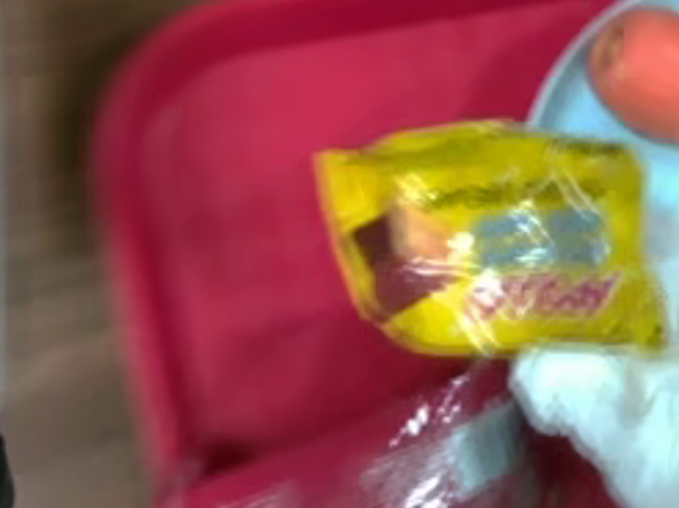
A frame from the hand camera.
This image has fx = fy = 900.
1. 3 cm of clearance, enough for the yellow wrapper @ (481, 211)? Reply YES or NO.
NO
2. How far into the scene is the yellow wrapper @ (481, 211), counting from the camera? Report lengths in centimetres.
20.9
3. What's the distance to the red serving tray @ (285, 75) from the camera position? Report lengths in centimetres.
27.9
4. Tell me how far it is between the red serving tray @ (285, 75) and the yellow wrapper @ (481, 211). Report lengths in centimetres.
9.8
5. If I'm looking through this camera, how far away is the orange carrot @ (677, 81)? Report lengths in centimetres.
27.6
